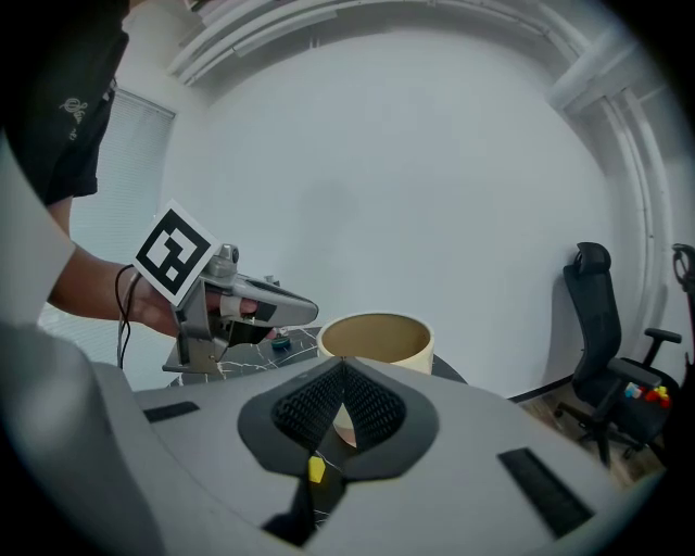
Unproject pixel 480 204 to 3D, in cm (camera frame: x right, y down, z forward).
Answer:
(59.1, -31.7, 57.6)

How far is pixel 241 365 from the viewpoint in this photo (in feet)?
1.424

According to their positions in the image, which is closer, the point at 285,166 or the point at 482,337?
the point at 482,337

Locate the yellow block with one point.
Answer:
(314, 468)

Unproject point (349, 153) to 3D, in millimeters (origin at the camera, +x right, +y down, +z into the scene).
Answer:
(9, -583, 676)

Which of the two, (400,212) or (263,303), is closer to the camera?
(263,303)

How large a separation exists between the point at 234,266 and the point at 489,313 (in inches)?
36.89

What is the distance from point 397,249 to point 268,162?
83.9 centimetres

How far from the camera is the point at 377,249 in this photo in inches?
27.88

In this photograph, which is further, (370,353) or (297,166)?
(297,166)

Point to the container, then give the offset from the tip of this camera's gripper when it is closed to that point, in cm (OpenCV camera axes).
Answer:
(376, 336), offset (6.7, 7.2, 21.9)

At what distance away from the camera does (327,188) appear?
0.718m

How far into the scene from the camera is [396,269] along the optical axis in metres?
0.700

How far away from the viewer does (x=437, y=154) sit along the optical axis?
58.9 cm

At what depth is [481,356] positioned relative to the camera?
25.30 inches

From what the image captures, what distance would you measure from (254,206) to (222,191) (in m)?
0.319

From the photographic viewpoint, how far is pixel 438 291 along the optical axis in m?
0.670

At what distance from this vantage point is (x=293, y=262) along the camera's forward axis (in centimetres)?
78.9

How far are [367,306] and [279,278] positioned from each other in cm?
46.6
